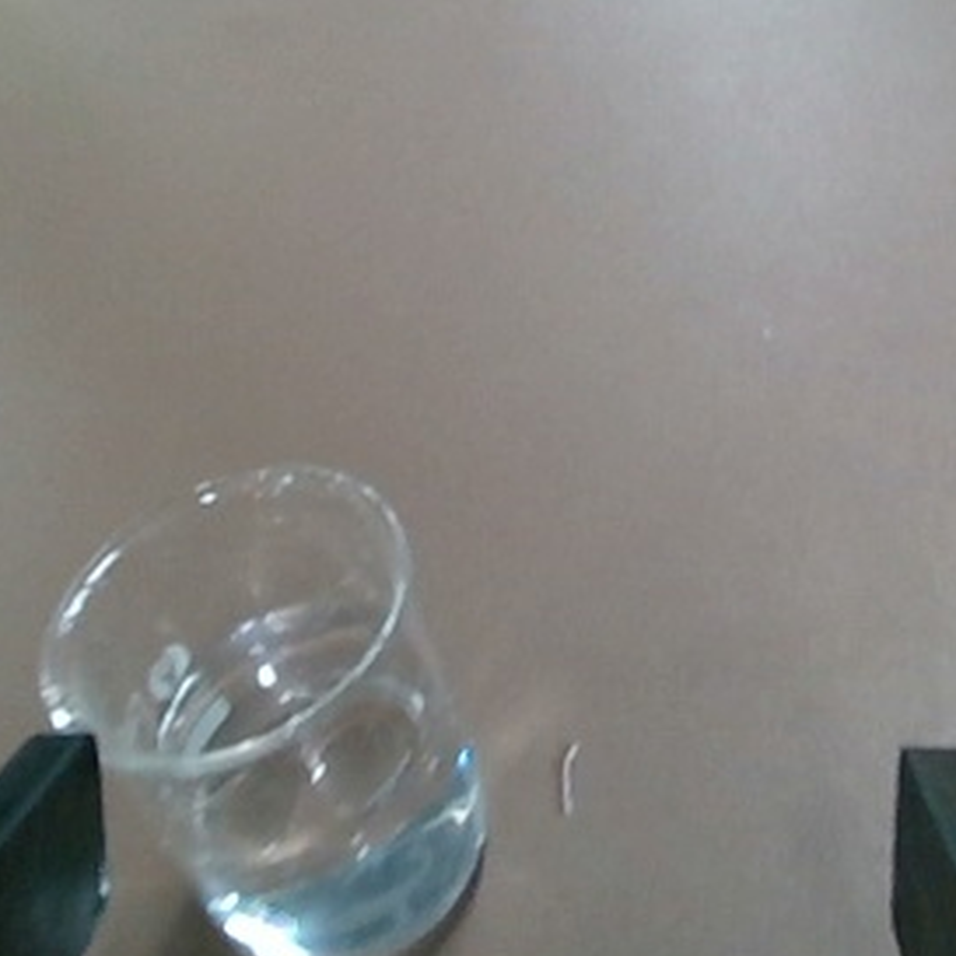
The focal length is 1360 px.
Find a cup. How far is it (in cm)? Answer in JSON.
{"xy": [236, 649], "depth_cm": 21.8}
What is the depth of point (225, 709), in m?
0.210
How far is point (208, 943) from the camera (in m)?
0.201
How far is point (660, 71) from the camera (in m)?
0.385
